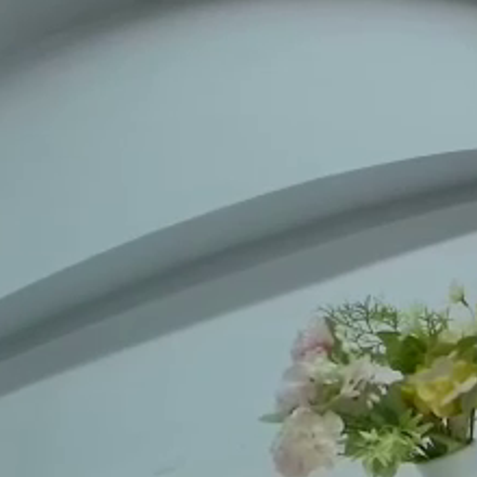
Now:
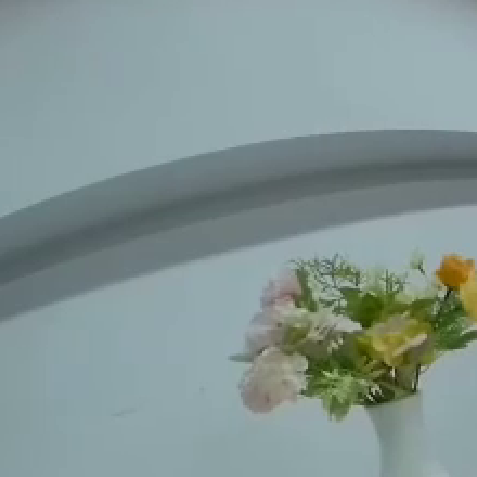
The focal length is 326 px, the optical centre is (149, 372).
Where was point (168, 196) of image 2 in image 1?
[197, 250]
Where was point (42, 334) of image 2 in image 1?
[79, 393]
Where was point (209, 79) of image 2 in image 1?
[228, 131]
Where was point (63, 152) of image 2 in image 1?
[93, 216]
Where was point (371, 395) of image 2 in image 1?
[422, 449]
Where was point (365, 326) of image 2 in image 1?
[407, 373]
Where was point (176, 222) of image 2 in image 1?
[208, 275]
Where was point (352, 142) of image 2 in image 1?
[377, 175]
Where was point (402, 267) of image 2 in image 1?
[442, 303]
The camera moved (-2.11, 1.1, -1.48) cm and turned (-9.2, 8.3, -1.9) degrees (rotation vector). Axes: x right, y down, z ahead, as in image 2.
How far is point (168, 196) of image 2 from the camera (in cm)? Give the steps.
Same point in image 1: (197, 250)
Lens distortion: too large to triangulate
Depth by eye: about 69.2 cm
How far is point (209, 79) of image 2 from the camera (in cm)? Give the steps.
Same point in image 1: (228, 131)
Lens distortion: too large to triangulate
Depth by eye: about 60.8 cm
